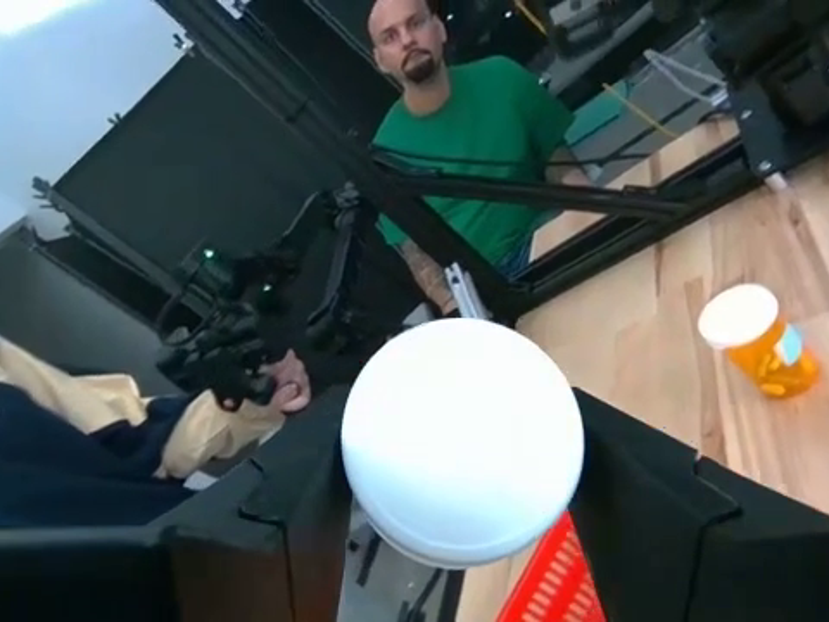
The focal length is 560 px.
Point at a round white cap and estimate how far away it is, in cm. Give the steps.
Location: (736, 320)
Edge pixels: (710, 344), (765, 289)
Size in pixels = sqrt((765 - 710)^2 + (344 - 289)^2) = 78 px
Actual size: about 4.6 cm
Distance = focal length * actual size / size in pixels = 560 * 4.6 / 78 = 33.0 cm
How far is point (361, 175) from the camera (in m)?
0.607
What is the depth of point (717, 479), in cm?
6.8
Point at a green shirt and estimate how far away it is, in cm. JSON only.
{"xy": [501, 121], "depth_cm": 133.9}
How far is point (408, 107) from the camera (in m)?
1.425
